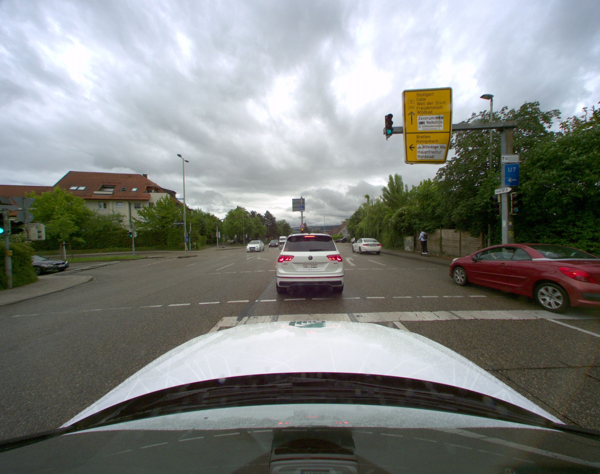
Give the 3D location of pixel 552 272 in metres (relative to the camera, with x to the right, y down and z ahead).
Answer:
(5.03, 0.75, 4.55)

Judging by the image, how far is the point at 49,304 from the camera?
6148 millimetres

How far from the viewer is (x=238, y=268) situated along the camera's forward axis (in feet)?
39.4

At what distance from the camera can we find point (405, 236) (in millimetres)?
21019

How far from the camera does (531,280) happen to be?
4954 millimetres

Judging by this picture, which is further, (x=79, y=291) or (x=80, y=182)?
(x=80, y=182)

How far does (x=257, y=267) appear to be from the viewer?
11748 mm

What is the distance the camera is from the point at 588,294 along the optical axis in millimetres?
4018

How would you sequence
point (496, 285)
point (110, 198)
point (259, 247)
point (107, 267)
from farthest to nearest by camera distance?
point (110, 198)
point (259, 247)
point (107, 267)
point (496, 285)

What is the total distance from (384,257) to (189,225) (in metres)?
32.1

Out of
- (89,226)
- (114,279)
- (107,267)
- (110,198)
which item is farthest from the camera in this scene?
(110,198)

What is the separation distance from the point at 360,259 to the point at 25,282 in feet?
55.0

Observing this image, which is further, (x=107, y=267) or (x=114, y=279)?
(x=107, y=267)

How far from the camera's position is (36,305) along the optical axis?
20.3ft

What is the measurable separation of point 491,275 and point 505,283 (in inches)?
16.5

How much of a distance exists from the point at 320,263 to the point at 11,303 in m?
9.23

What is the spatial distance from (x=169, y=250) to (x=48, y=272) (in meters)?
17.9

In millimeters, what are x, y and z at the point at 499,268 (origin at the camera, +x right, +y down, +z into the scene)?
(5008, 841, 5765)

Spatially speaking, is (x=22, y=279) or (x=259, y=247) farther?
(x=259, y=247)

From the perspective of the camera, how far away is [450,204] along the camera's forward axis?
43.2 ft

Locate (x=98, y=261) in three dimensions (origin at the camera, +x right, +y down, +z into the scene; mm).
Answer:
(-20409, 2535, 22229)

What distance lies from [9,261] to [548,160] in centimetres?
2053

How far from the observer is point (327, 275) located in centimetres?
542
